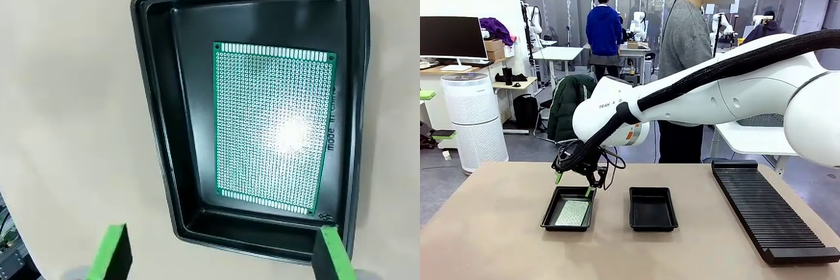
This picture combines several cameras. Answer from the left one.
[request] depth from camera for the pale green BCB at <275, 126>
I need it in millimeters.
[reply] 229
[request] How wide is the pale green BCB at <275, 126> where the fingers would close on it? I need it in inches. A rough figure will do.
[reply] 3
